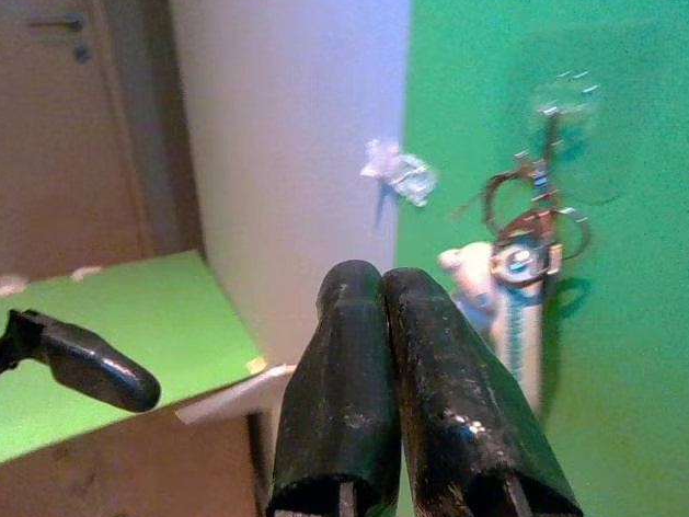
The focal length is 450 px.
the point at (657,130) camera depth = 13.4 centimeters
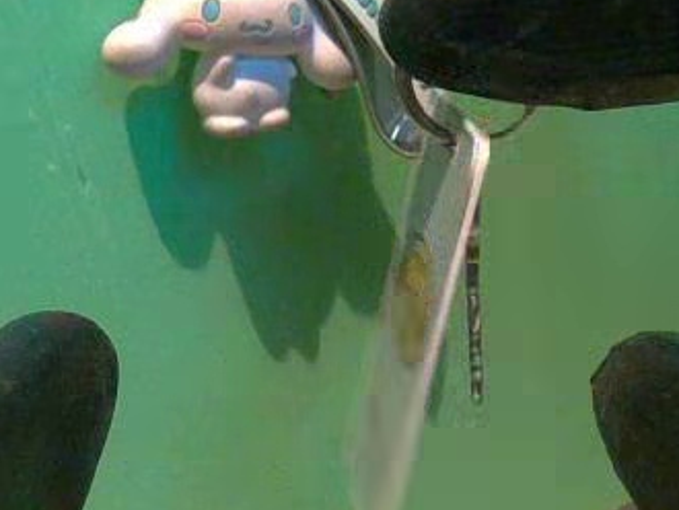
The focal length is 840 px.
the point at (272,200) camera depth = 22.3 centimeters
